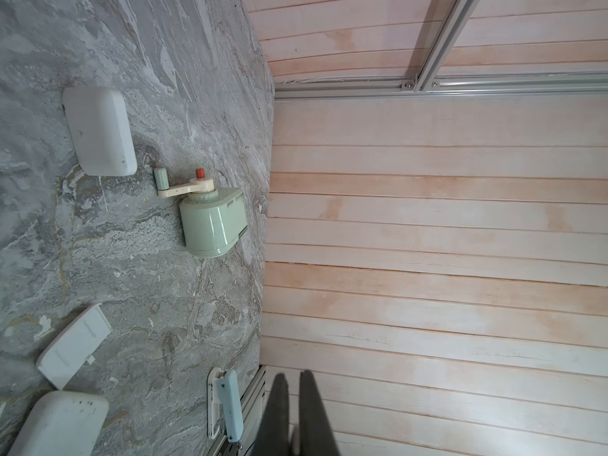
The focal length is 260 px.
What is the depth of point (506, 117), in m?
0.662
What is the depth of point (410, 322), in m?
0.687
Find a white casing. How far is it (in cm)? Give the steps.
Position in the image: (96, 116)
Endpoints: (71, 136), (128, 125)
Size in the image = sqrt((128 - 71)^2 + (136 - 125)^2) = 58 px
True size: about 3.9 cm
Depth = focal length * true size / size in the image = 260 * 3.9 / 58 = 17.5 cm
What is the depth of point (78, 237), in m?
0.186
